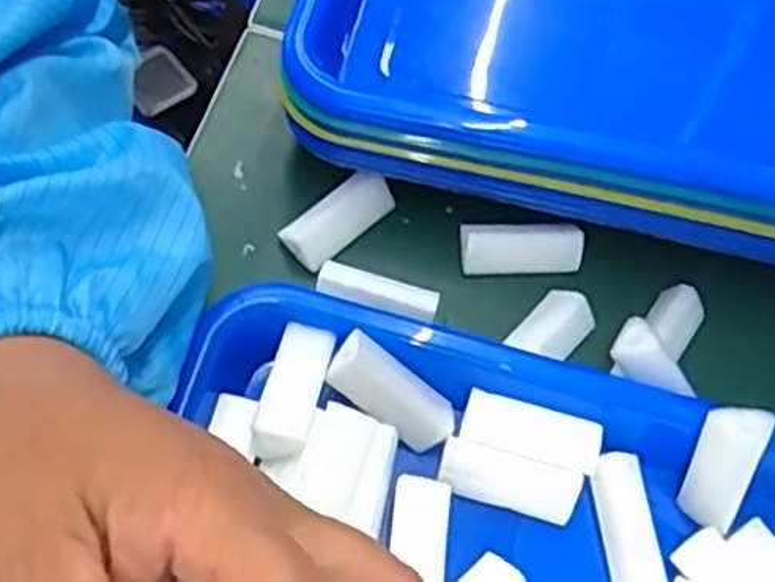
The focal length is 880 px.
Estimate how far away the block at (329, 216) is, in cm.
34.5
